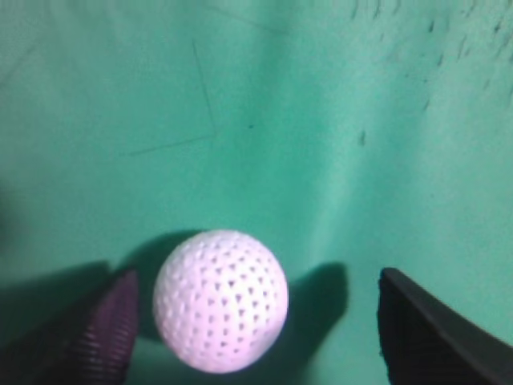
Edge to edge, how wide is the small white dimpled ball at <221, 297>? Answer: 40 millimeters
